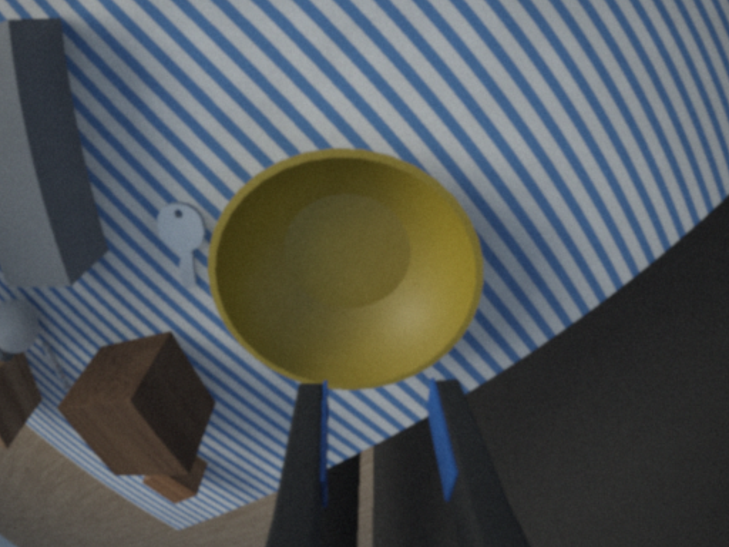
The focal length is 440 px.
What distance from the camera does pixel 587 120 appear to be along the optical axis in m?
0.16

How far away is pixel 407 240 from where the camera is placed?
0.586ft

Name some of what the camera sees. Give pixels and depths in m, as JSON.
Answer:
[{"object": "bulb", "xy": [13, 328], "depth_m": 0.182}, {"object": "bowl", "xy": [345, 268], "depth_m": 0.185}, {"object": "block", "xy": [140, 406], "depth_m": 0.168}, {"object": "key", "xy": [182, 235], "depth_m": 0.179}]

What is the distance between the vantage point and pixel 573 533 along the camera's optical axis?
35.2 centimetres

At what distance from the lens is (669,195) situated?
0.560 feet

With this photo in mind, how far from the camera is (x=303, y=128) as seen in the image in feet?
0.53

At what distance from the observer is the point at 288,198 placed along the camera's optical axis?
0.16 m

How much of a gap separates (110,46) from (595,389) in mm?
540

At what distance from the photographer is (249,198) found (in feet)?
0.48

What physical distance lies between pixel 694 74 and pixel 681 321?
1.257ft

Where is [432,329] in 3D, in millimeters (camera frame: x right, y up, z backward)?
(28, -23, -179)

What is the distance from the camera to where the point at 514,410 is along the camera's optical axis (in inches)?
20.75

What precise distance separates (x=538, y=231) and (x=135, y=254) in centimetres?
18.3

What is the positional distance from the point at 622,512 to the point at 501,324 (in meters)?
0.30

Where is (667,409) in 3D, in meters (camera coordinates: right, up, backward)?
(0.312, -0.144, -0.369)
